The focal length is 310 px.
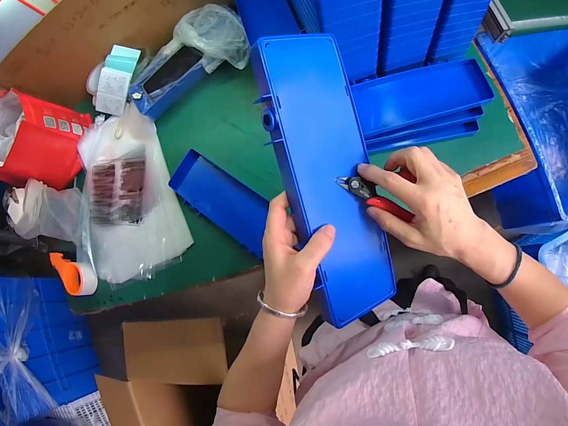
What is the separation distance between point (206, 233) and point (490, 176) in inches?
22.75

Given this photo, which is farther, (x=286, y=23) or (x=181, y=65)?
(x=181, y=65)

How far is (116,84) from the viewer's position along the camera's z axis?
2.021 feet

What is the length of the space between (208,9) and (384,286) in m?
0.598

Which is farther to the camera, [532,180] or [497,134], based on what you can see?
[532,180]

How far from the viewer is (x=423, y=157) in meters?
0.271

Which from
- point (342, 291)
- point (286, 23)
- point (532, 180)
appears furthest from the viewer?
point (532, 180)

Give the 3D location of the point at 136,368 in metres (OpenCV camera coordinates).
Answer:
(-0.426, 0.448, 0.743)

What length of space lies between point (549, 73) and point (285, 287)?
4.481 feet

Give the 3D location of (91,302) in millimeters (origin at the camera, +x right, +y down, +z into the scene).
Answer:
(-485, 232, 656)

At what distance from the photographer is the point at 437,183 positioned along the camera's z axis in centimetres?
26.5

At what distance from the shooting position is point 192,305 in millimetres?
1331

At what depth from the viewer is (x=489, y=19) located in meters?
0.537

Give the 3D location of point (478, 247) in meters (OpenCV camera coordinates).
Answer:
(0.191, 0.038, 0.267)

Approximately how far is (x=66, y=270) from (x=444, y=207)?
2.534 feet

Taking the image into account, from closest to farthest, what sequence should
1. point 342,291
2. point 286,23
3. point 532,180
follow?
point 342,291
point 286,23
point 532,180

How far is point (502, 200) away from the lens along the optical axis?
83.0 cm

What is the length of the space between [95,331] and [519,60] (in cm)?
235.9

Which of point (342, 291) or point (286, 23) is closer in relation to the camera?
point (342, 291)

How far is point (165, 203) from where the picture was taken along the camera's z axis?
64.3 centimetres

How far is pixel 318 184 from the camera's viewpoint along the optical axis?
0.982 feet

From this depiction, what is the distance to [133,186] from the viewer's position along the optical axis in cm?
66.8

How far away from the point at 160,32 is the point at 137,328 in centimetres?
74.9
